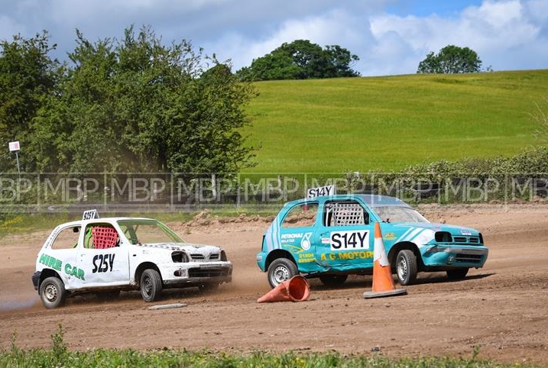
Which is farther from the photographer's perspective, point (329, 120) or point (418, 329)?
point (329, 120)

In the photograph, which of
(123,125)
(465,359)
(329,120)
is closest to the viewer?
(465,359)

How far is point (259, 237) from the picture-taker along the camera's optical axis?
2383cm

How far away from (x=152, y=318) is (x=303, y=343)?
11.9 ft

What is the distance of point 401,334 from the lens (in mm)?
10214

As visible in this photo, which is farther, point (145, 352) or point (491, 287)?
point (491, 287)

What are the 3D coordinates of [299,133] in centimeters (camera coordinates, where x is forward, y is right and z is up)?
(5960, 168, 338)

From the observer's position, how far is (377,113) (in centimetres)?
6782

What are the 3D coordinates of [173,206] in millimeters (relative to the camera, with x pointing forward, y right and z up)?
(26973, -3016, -679)

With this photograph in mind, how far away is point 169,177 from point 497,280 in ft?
51.7

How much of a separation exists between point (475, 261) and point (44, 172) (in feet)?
68.7

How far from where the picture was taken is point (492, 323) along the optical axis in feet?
34.5

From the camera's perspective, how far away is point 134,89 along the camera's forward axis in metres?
30.2

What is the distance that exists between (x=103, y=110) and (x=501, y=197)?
1337 centimetres

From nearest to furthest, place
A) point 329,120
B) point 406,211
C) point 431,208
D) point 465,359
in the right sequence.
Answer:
point 465,359
point 406,211
point 431,208
point 329,120

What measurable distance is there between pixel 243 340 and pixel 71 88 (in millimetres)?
24087

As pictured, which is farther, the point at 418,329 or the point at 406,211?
the point at 406,211

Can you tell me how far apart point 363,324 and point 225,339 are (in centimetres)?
171

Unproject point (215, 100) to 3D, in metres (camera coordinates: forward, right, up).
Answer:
(31.17, -2.05, 2.91)

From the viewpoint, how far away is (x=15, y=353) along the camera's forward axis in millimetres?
10078

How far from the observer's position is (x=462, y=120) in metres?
63.9

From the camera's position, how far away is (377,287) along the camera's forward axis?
1360cm

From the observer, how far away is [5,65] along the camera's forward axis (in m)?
37.5
